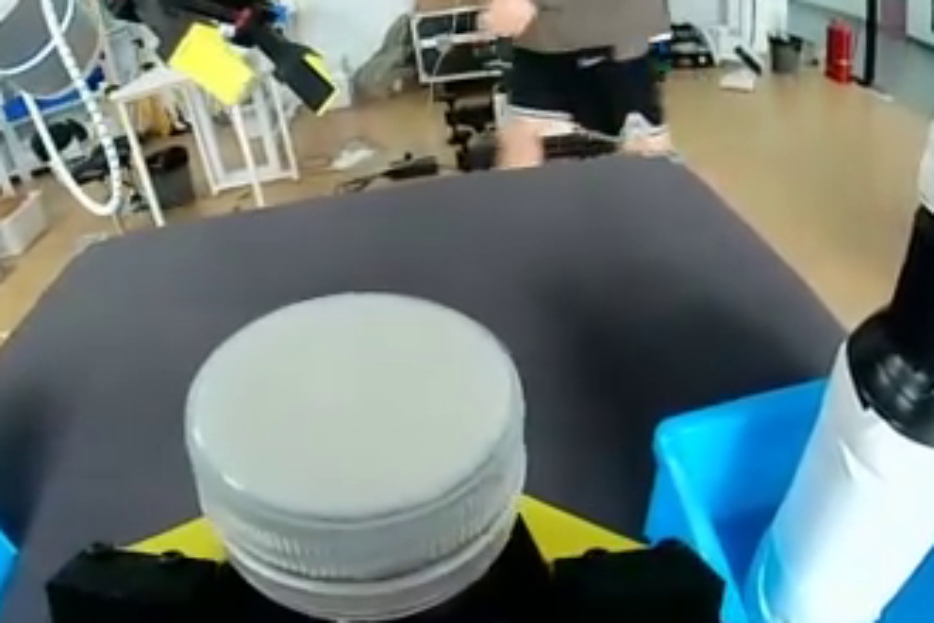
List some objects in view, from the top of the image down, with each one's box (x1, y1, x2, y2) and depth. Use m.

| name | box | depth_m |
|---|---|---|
| red fire extinguisher | [824, 20, 855, 85] | 3.025 |
| white table | [102, 65, 297, 227] | 2.849 |

